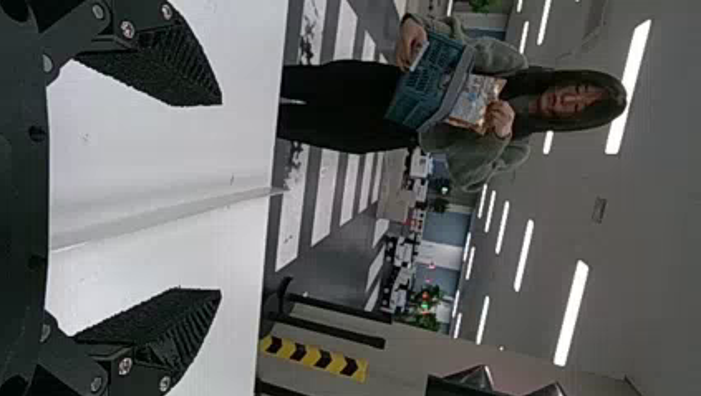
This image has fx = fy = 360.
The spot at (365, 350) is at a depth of 8.7 ft.
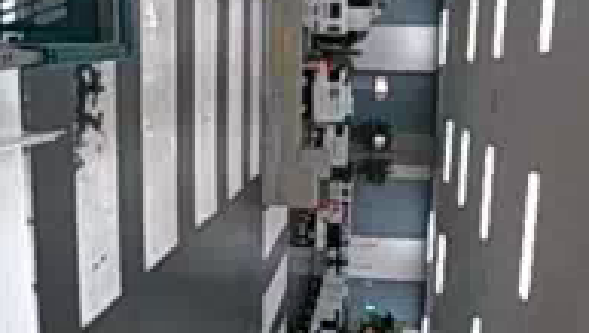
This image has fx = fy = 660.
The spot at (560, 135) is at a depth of 18.7 ft.
